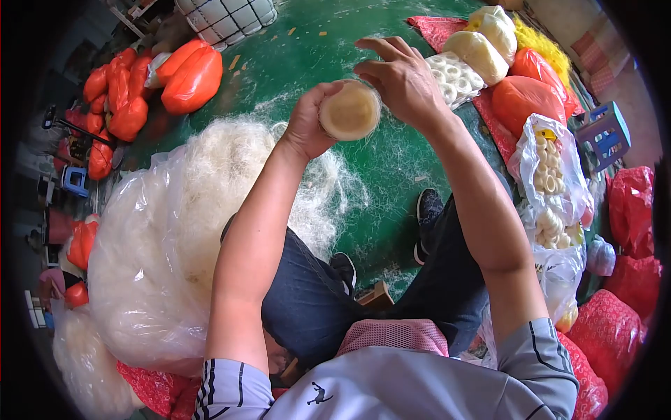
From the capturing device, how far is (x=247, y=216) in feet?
0.892

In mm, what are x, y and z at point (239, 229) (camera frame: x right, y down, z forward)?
(-136, 24, 267)

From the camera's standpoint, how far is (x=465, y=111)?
84.1 cm

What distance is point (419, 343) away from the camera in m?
0.300

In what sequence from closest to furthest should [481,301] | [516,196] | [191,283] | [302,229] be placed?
[481,301]
[191,283]
[302,229]
[516,196]

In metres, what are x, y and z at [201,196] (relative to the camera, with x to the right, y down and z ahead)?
(-0.484, -0.051, 0.630)

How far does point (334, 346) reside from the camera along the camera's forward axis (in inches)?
14.33

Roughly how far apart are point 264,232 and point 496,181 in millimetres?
319

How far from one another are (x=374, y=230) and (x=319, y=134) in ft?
1.876

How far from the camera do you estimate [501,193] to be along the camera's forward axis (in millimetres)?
226

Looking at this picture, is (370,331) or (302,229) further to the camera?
(302,229)

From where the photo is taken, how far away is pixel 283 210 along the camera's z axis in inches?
11.92

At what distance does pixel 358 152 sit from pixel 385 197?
0.719 ft

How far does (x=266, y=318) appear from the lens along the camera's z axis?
35.3cm

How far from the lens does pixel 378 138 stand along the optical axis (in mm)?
871

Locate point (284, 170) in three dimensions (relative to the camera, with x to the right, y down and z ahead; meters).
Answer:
(-0.081, -0.059, 0.298)

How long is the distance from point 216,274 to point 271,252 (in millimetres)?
88

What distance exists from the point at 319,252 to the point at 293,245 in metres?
0.429

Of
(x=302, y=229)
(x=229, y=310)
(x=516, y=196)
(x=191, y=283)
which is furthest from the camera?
(x=516, y=196)

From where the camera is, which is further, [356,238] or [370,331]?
[356,238]

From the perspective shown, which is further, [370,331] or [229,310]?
[370,331]

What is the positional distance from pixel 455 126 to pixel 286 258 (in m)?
0.327

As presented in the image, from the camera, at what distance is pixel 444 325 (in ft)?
1.068
